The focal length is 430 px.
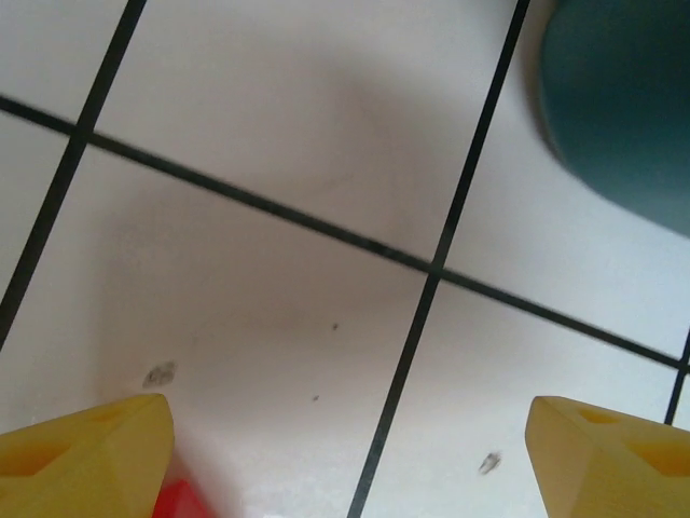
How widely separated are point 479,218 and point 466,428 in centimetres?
6.3

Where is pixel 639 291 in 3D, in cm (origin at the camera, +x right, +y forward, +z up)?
(10.0, 14.2, -1.0)

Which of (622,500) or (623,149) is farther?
(623,149)

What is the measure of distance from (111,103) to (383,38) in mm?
75

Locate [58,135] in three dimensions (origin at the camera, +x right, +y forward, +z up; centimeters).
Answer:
(-6.9, 10.2, 3.0)

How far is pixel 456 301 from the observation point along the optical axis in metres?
0.13

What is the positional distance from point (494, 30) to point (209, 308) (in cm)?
11.8

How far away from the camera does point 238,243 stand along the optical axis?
112mm

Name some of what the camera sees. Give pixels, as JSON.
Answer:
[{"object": "lego", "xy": [178, 503]}]

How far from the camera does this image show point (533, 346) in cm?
13.2

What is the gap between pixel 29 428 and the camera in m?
0.07

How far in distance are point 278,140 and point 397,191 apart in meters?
0.04

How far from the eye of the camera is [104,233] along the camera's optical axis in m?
0.10

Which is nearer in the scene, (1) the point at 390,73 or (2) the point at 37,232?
(2) the point at 37,232

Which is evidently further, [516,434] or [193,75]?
[516,434]

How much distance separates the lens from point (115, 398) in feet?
0.34

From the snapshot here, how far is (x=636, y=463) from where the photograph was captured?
0.209 feet

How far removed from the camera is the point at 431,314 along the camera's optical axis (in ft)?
0.41
